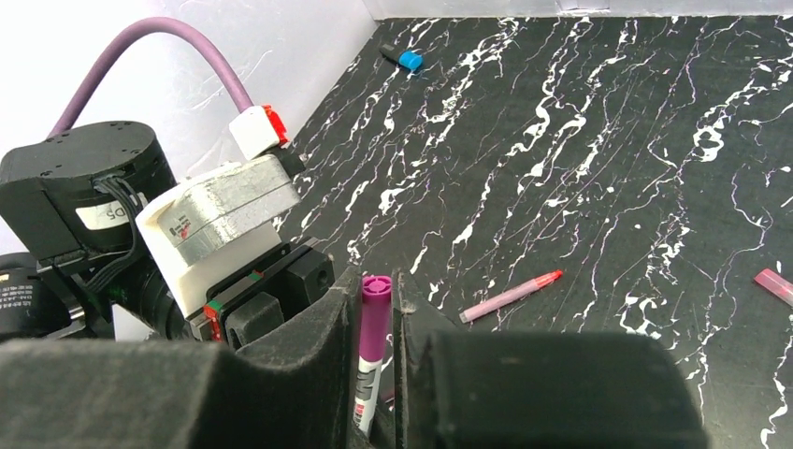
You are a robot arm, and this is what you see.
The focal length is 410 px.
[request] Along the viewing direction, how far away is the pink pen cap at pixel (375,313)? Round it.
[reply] 14 centimeters or so.
